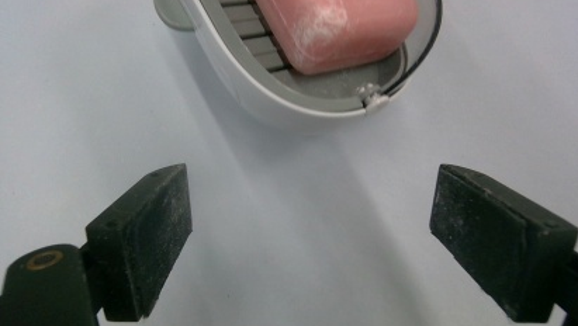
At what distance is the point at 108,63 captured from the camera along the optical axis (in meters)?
0.169

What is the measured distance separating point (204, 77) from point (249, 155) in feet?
0.164

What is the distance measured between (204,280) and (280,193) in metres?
0.054

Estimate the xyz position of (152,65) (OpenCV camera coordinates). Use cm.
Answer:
(-7.5, -5.4, 16.7)

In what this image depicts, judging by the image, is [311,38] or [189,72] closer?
[311,38]

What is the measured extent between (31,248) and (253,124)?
12.7 centimetres

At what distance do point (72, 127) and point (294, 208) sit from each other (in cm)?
12.7

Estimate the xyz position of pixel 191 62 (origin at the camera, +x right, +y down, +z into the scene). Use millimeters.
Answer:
(-53, -55, 166)

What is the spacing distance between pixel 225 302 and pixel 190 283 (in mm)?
19

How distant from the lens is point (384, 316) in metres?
0.136

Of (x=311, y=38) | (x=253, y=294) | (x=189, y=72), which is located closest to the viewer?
(x=311, y=38)

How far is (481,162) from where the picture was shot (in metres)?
0.147

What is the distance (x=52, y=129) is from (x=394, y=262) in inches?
7.41

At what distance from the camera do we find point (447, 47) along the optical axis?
159 millimetres

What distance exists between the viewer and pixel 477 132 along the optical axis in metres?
0.150

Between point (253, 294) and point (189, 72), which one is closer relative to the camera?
point (253, 294)

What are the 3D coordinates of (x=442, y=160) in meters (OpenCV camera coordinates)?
(0.074, -0.001, 0.148)

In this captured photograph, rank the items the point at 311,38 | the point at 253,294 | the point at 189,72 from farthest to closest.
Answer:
the point at 189,72 → the point at 253,294 → the point at 311,38

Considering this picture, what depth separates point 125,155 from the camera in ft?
0.516

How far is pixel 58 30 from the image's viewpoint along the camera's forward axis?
175mm

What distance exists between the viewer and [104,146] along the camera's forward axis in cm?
15.9

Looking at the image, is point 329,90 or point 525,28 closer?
point 329,90

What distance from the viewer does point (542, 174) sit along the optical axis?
144 mm
